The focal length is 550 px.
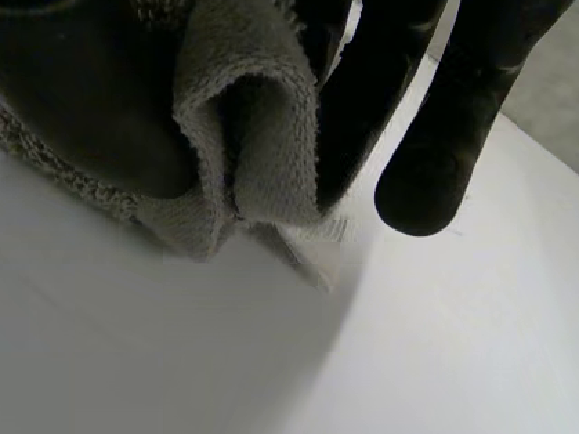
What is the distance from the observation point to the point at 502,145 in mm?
482

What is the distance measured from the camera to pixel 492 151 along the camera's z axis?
17.83 inches

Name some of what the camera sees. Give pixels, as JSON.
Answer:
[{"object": "towel", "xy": [245, 91]}]

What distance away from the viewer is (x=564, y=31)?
1.782 feet

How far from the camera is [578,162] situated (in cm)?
58.9

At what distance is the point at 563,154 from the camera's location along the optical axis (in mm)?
589

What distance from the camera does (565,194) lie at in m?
0.483
